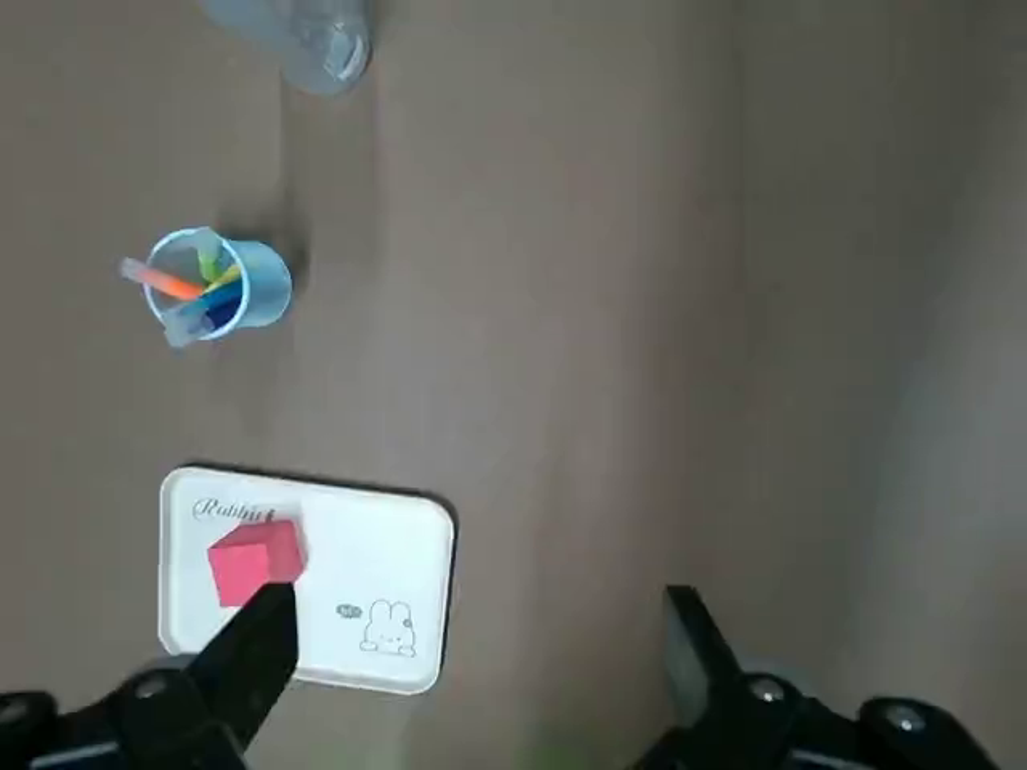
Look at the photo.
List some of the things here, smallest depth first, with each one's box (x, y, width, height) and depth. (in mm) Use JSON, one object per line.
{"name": "light blue cup", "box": [143, 228, 149, 112], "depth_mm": 547}
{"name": "pink cube", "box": [207, 520, 96, 86], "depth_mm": 579}
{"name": "white tray", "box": [159, 467, 295, 228], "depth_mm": 648}

